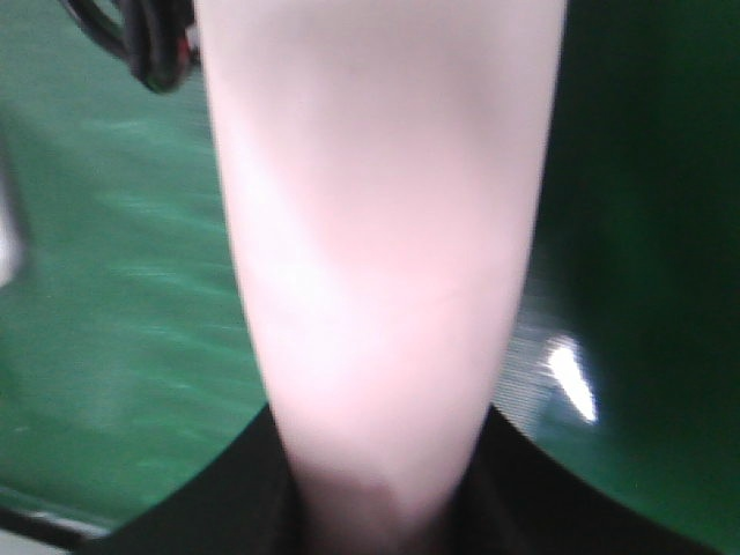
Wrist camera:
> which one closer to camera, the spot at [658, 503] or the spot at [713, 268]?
the spot at [713, 268]
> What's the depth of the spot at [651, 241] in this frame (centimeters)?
13.1 cm
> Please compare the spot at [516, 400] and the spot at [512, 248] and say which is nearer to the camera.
the spot at [512, 248]
